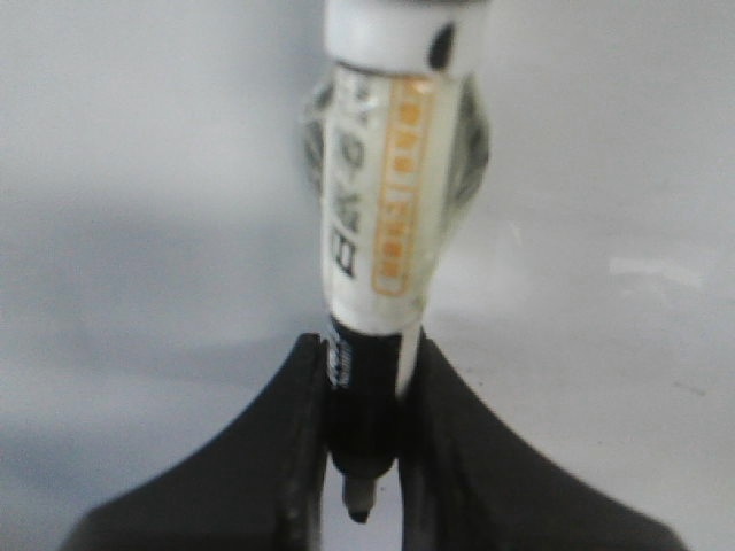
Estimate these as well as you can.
Give me the range from the camera to the spot at column 587, row 123. Answer in centimetres. Number only.
Answer:
10.5
The spot at column 451, row 328 is how far from the camera, in centimetres? Number only.
Answer:
13.3
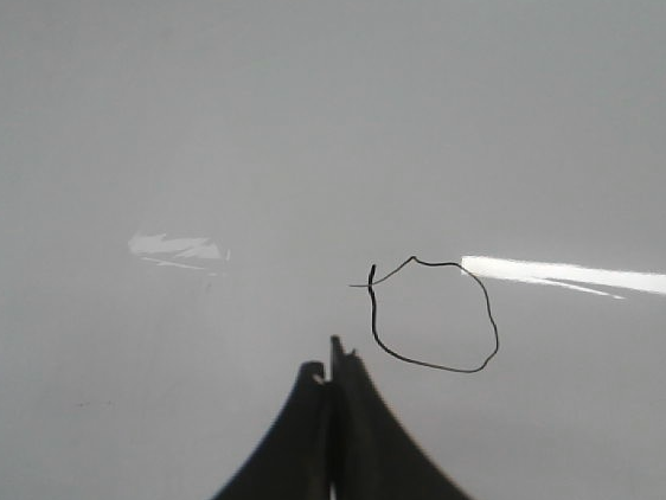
Give me the range from the camera to the spot at column 180, row 335. Answer in centimetres. Number only.
Answer:
45.1
The spot at column 525, row 411 is how far from the camera, in centimetres? Number only.
Answer:
37.5
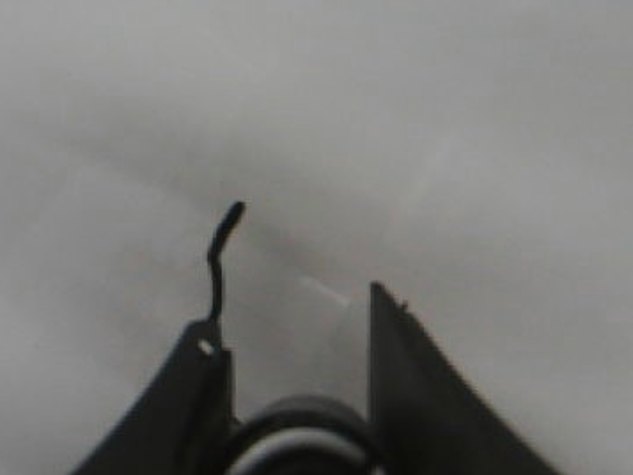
Give me the range from the camera to the spot at column 325, row 387. Answer in centimetres. Number only.
Answer:
9.5
The spot at column 468, row 96 is how far from the camera, in centimetres? Number only.
Answer:
16.3
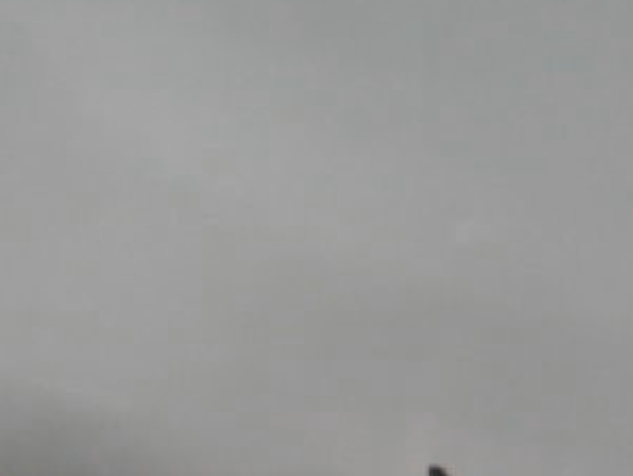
Give me the range from the camera to the spot at column 532, row 279. Answer in centimetres. Number only.
Answer:
17.0
The spot at column 30, row 130 is how far from the camera, in centimetres? Number only.
Answer:
18.7
